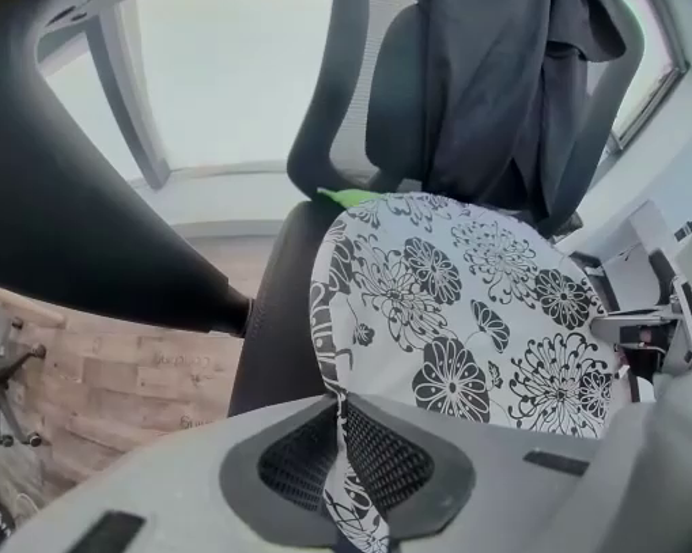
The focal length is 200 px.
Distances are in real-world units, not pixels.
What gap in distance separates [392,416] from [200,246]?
90.6cm

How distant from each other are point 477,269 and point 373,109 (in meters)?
0.212

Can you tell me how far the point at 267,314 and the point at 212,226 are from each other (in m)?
0.701

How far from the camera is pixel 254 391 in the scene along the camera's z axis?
150mm

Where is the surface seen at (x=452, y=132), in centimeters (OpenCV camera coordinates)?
(12.6, -17.1, 20.6)

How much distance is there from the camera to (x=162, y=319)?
9.5 centimetres

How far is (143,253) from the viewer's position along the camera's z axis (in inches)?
2.80

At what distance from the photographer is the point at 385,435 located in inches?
2.68

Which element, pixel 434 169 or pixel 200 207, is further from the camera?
pixel 200 207

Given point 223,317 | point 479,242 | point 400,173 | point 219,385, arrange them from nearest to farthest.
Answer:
1. point 223,317
2. point 479,242
3. point 400,173
4. point 219,385

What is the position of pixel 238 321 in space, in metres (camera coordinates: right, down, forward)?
(-0.107, 0.044, 0.187)

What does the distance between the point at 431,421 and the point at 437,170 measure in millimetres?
277

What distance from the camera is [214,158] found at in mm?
769

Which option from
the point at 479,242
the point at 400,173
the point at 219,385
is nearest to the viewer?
the point at 479,242

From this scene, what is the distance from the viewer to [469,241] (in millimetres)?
220

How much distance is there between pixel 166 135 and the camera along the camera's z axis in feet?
2.010

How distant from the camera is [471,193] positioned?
261 millimetres

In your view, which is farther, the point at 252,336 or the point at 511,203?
the point at 511,203

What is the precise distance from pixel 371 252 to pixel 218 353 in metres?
0.600

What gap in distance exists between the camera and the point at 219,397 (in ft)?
1.536

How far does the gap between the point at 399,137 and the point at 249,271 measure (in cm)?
65.4

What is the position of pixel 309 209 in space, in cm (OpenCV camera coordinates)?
(-4.9, -9.1, 27.2)

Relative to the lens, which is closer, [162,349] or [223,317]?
[223,317]
